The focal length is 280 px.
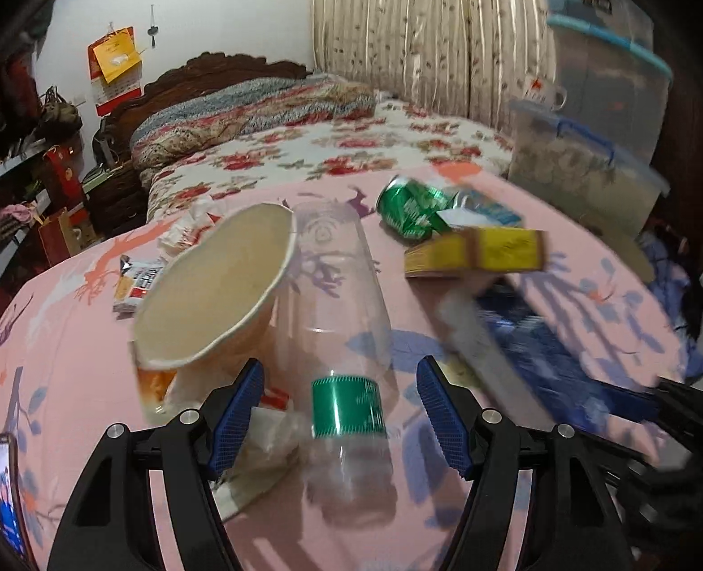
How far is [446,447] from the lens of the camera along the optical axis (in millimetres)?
76

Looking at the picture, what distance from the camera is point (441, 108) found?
1316 mm

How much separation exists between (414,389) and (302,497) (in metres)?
0.097

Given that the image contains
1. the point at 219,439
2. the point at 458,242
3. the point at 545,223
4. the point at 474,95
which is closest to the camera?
the point at 219,439

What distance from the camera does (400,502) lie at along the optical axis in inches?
4.45

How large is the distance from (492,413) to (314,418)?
2.85 inches

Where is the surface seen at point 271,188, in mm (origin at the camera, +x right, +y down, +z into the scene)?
(-136, -166, 437)

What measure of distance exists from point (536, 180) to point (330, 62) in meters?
2.073

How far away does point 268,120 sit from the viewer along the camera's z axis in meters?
1.182

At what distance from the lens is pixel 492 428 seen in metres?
0.067

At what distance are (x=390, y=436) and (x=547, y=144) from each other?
2.380 feet

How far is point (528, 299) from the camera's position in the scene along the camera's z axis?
22.9 cm

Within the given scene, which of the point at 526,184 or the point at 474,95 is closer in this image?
the point at 526,184

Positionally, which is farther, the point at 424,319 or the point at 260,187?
the point at 260,187

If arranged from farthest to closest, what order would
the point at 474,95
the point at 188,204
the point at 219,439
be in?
the point at 474,95, the point at 188,204, the point at 219,439

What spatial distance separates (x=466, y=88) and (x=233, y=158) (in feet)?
4.053

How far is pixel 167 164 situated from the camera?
0.951 m

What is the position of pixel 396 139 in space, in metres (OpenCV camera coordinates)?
(0.176, -0.566, 0.951)

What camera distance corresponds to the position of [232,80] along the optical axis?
5.099 ft

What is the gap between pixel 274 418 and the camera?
11.4 centimetres

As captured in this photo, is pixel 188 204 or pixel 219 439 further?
pixel 188 204

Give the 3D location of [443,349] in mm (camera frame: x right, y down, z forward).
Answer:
(67, 46, 189)

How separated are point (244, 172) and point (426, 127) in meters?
0.921
